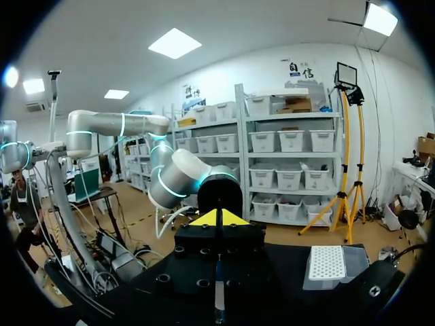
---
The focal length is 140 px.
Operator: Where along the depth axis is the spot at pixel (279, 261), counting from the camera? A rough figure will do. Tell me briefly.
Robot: Its depth is about 34 cm.
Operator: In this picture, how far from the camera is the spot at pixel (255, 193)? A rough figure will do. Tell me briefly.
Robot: Looks like 187 cm.
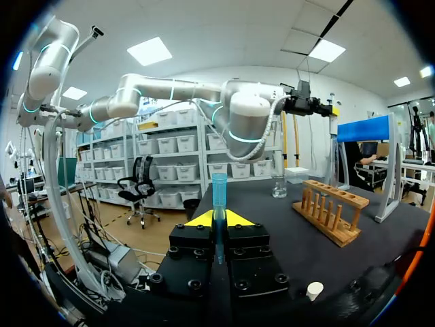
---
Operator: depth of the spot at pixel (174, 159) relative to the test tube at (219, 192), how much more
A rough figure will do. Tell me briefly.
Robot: 232 cm.
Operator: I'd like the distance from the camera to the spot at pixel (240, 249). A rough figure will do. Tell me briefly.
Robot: Maybe 7 cm.
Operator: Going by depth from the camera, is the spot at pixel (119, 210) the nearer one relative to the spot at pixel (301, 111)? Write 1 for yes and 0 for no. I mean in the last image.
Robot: 0
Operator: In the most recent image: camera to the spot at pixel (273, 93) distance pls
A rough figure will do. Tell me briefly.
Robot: I'd say 36 cm.
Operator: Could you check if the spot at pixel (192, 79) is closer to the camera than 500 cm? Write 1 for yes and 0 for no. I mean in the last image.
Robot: 1
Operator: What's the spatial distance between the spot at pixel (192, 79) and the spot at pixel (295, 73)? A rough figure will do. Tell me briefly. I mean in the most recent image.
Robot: Roughly 215 cm in a straight line.
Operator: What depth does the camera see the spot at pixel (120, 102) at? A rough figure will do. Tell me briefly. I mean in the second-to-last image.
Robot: It's 345 cm away.
